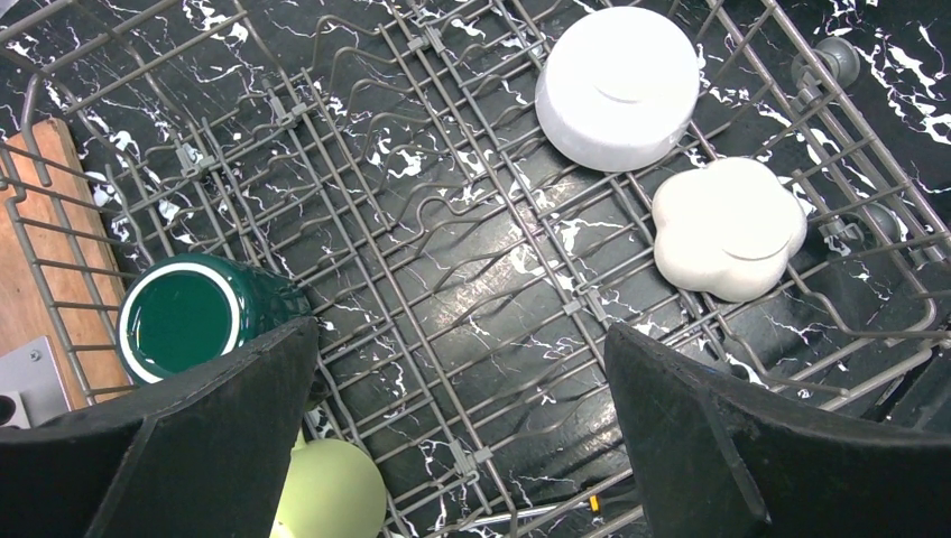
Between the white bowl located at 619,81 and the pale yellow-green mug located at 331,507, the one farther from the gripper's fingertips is the white bowl.
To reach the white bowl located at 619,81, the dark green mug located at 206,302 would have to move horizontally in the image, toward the right.
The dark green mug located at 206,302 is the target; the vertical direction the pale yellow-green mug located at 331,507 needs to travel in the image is up.
